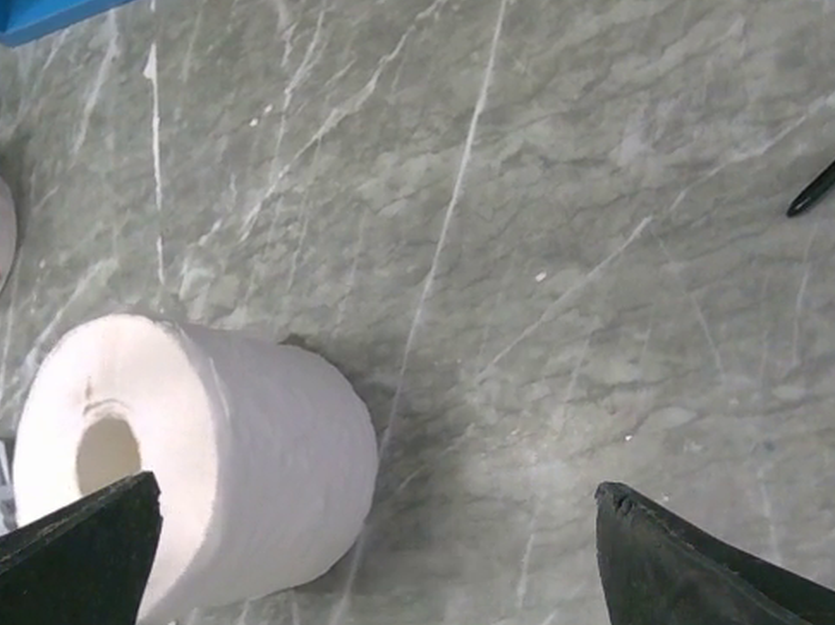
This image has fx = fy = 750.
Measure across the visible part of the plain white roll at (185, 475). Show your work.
Real span ~ 14.5 cm
Endpoints: (17, 443), (368, 510)
Span in pixels = sqrt((368 - 17)**2 + (510 - 443)**2) = 357 px
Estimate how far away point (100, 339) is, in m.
0.277
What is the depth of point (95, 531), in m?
0.119
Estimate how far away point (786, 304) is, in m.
0.257
